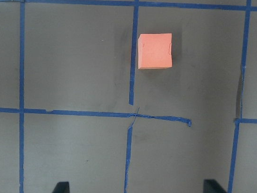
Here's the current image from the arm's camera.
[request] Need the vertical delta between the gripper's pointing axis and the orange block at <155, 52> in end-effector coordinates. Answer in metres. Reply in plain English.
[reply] You need 0.134 m up.
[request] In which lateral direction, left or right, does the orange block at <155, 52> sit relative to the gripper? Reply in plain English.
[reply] Right, as far as I can tell.
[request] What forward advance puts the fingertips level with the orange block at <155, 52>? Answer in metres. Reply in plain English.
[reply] 0.269 m in the pointing direction.
